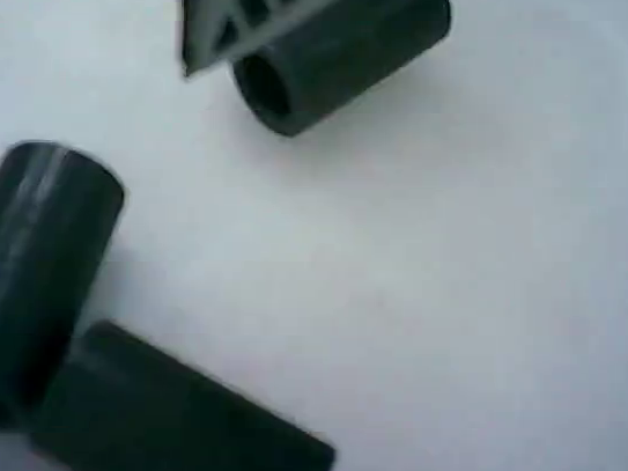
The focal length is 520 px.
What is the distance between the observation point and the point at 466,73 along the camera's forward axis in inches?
6.49

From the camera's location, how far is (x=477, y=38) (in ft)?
0.535

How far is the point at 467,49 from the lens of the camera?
16.3 centimetres

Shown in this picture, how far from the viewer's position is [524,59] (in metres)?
0.165

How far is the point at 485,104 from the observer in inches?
6.58

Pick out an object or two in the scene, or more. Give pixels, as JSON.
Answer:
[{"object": "sleeve", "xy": [346, 44]}]

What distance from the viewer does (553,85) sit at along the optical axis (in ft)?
0.546

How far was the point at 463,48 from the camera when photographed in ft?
0.536
